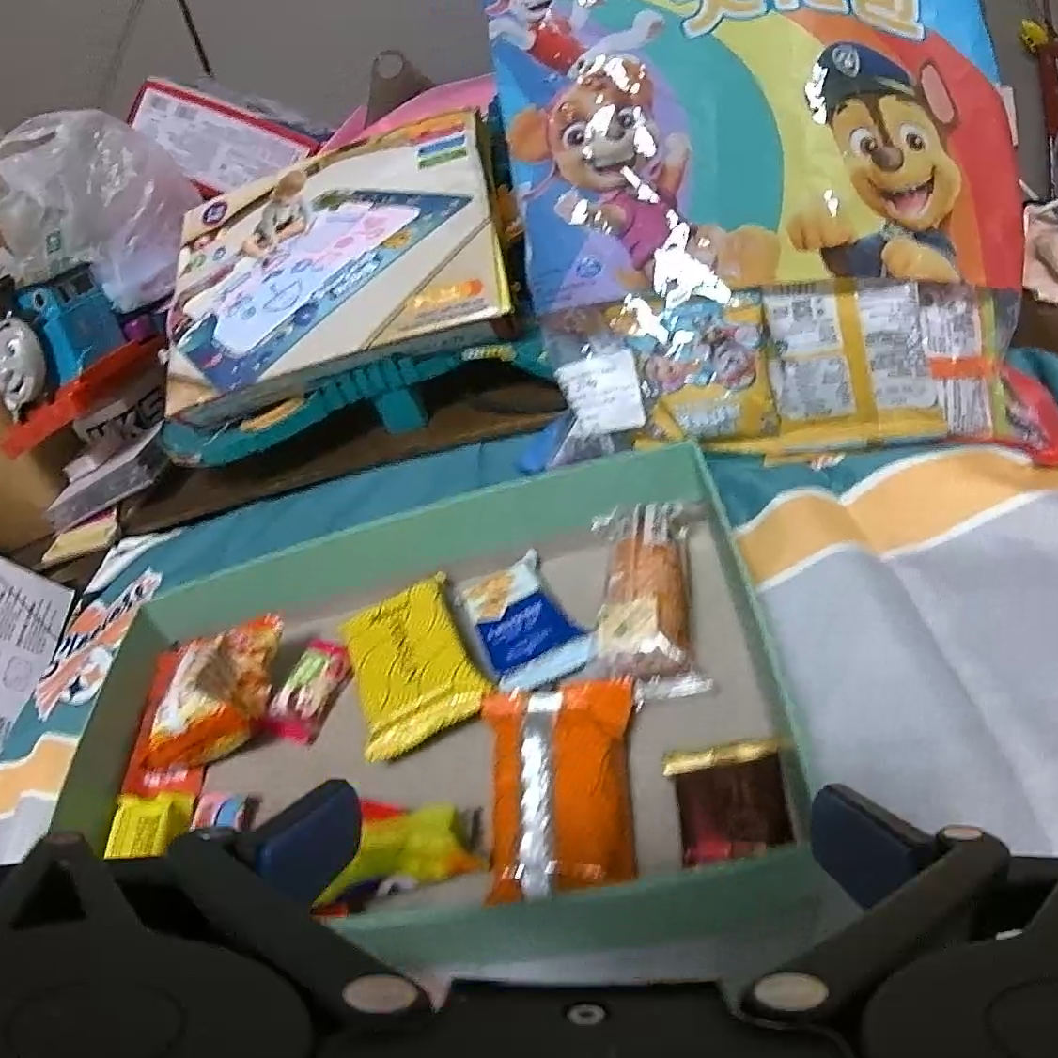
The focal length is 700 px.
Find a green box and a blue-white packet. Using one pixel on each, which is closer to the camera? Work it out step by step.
Green box: pixel (736, 918), depth ≈ 22.9 cm
Blue-white packet: pixel (527, 638), depth ≈ 34.7 cm
Compare the depths: 22.9 < 34.7
Answer: green box
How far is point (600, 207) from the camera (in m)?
0.39
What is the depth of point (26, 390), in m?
0.51
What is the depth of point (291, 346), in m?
0.49
